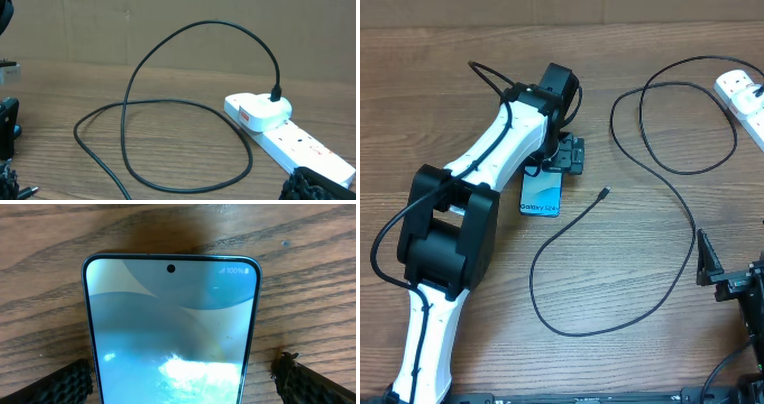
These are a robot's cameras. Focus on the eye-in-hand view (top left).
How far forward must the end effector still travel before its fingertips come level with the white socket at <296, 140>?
0.224 m
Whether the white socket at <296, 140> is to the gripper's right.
yes
